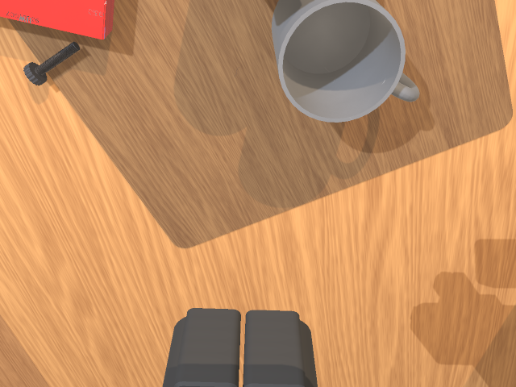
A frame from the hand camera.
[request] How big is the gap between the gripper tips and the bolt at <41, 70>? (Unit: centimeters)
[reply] 37.1 centimeters.
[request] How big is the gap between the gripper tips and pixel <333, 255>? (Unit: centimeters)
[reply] 44.9 centimeters.
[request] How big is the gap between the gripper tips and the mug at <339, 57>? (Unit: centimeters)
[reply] 34.7 centimeters.
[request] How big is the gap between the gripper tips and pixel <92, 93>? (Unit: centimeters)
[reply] 37.4 centimeters.
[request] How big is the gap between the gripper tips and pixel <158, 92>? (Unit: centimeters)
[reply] 35.6 centimeters.
